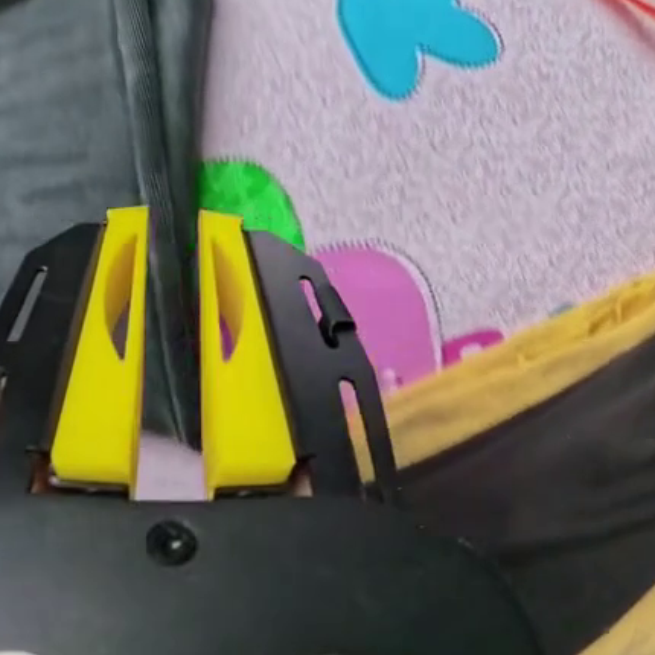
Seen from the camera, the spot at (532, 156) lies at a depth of 24.4 centimetres.
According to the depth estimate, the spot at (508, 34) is 22.1 centimetres from the camera.
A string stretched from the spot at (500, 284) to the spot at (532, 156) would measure 7.8 centimetres.
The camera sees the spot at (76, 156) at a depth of 24.0 centimetres.
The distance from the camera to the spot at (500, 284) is 26.6 centimetres.
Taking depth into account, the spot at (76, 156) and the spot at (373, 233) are 20.7 centimetres apart.
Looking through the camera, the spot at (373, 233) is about 25.9 centimetres away.
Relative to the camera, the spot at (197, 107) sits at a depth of 22.7 centimetres.
